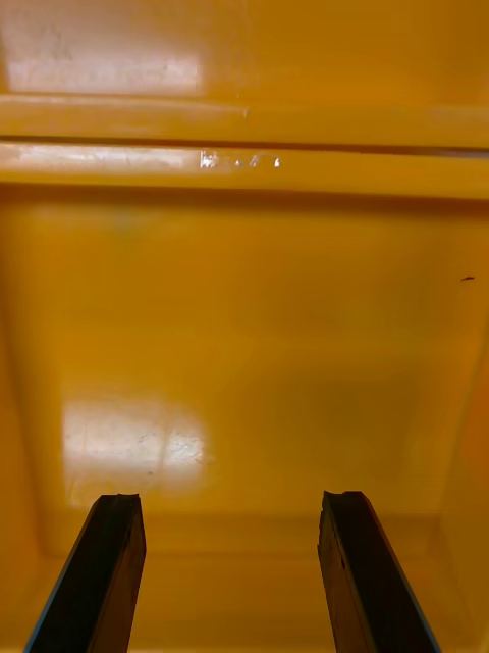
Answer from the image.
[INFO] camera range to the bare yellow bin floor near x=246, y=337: 9.8 inches
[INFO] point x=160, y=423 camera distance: 10.5 inches
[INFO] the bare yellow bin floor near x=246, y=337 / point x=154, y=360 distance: 2.3 inches
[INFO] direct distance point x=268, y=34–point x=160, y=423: 9.2 inches
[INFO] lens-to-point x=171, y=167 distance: 6.2 inches
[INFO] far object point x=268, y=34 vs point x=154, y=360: point x=154, y=360
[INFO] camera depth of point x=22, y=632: 10.2 inches
